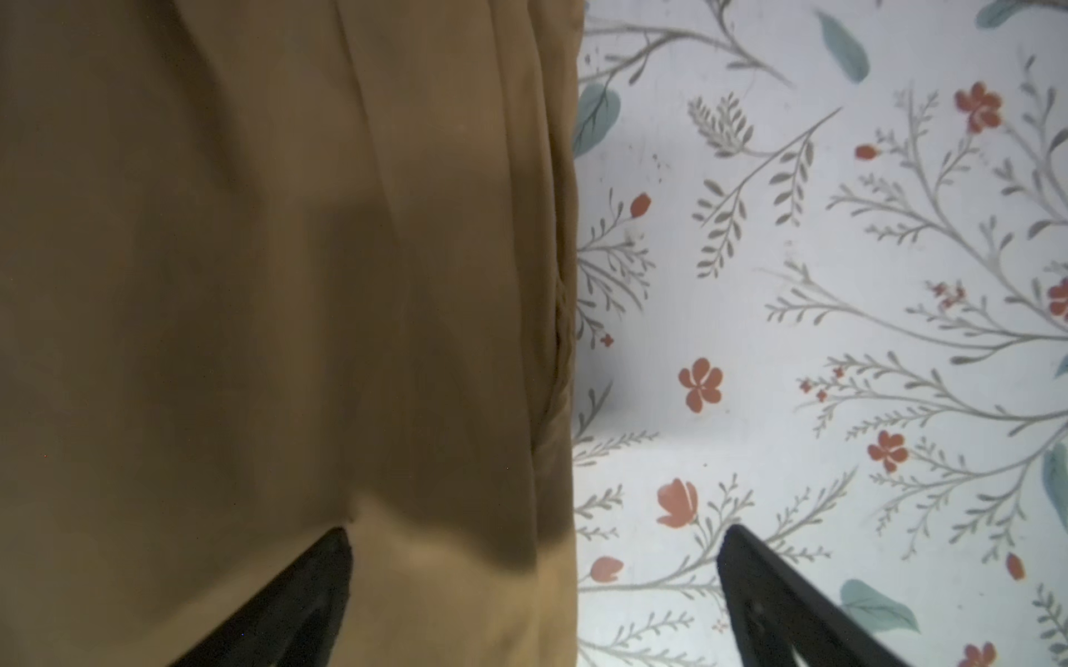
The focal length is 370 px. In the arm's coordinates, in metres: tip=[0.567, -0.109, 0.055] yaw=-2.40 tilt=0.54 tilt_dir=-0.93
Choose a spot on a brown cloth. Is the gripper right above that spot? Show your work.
Brown cloth: at (291, 204)
Going straight down, the gripper lands at: (531, 547)
Gap right in the picture ≈ -0.059 m
Gap up in the picture ≈ 0.080 m
Picture right, in the arm's axes = (cos(yaw), sin(yaw)) = (cos(-2.40), sin(-2.40)) = (-0.737, -0.675)
Picture up, in the arm's axes = (-sin(yaw), cos(yaw)) = (0.675, -0.737)
Move = gap right * picture right + gap up * picture up = -0.059 * (-0.737, -0.675) + 0.080 * (0.675, -0.737) = (0.097, -0.019) m
Target = tip + move = (0.567, -0.109) + (0.097, -0.019) = (0.664, -0.128) m
Distance to move = sqrt(0.097^2 + (-0.019)^2) = 0.099 m
Lined up (within 0.02 m)? 0.099 >= 0.02, so no
